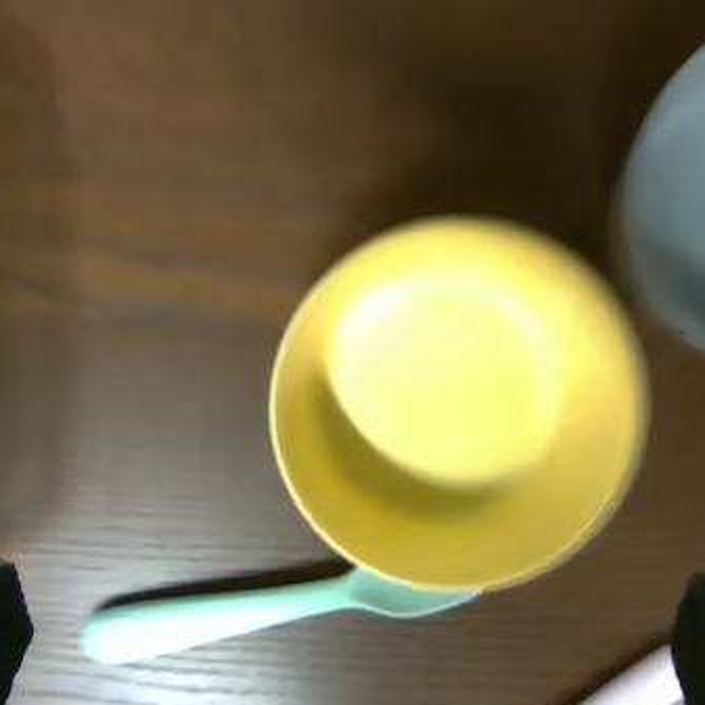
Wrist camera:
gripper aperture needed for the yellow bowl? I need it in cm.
11.7 cm
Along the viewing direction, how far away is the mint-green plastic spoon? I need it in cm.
25.6 cm
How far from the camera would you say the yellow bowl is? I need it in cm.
25.7 cm
